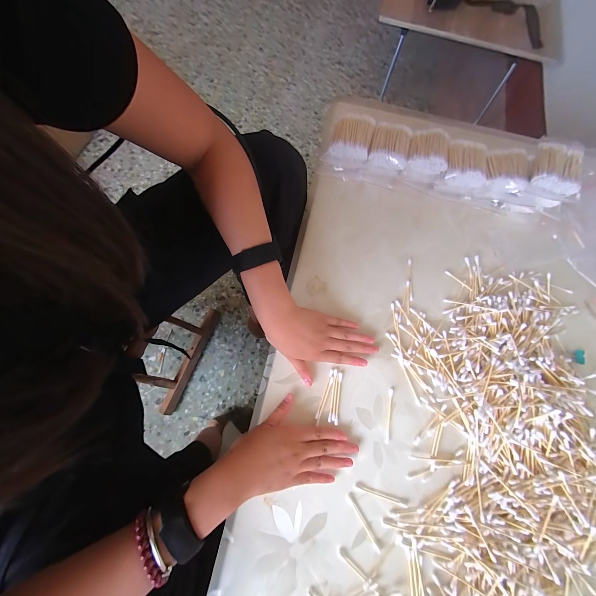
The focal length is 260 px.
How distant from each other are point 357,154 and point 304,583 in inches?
23.00

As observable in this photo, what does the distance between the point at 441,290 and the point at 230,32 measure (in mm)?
1517

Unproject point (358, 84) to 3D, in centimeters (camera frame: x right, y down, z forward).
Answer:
(27.4, -96.2, 115.3)

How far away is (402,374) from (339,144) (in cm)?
36.4

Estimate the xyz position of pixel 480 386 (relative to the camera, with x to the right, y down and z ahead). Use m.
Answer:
(0.246, 0.119, 0.344)

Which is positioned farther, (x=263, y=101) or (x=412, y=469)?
(x=263, y=101)

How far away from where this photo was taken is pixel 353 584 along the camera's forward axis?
30.0 centimetres

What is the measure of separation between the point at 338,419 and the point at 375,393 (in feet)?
0.205

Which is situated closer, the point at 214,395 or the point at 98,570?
the point at 98,570

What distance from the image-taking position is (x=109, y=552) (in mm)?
231

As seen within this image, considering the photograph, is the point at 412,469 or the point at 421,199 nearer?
the point at 412,469

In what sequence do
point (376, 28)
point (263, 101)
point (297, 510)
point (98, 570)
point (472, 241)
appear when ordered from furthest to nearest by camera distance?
point (376, 28) → point (263, 101) → point (472, 241) → point (297, 510) → point (98, 570)

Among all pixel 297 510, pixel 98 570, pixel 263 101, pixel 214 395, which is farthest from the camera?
pixel 263 101

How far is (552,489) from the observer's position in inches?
12.20

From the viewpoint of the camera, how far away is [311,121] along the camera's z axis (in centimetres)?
104.8

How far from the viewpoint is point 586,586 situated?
0.308 m

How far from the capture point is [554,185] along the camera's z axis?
14.64 inches

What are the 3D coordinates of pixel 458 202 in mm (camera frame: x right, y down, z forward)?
(274, -164, 436)

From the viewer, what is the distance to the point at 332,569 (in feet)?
0.999

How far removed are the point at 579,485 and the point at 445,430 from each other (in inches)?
6.10

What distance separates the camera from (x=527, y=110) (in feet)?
3.419

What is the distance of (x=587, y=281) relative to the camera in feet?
1.357

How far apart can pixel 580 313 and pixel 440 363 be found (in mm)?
254
